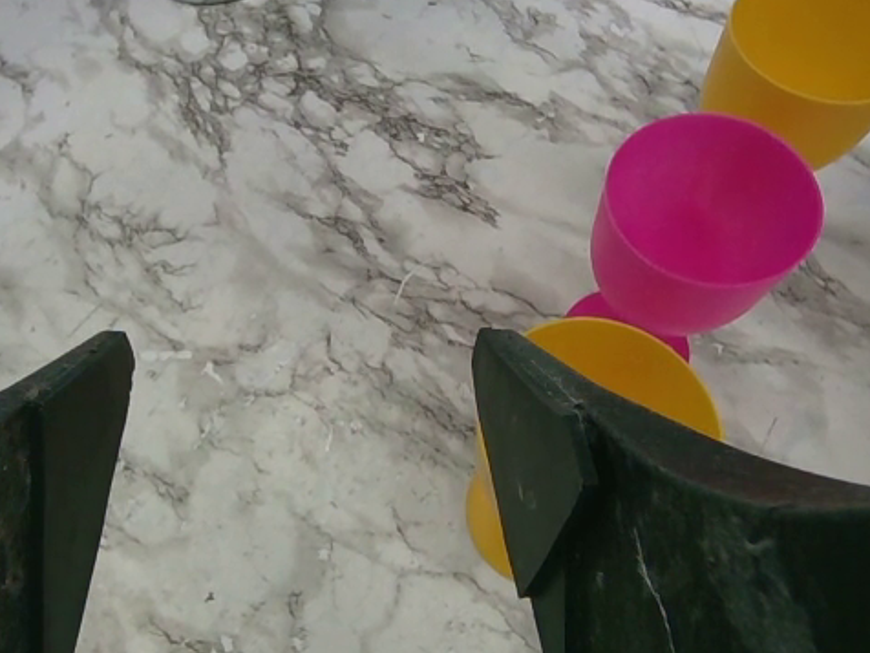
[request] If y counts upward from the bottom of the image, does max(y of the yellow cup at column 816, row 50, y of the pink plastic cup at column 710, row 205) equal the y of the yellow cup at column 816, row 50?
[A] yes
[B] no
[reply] A
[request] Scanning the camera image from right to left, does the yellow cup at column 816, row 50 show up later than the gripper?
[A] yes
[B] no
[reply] B
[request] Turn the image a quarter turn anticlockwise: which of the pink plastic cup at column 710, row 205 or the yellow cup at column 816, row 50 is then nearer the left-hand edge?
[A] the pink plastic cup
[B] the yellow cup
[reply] B
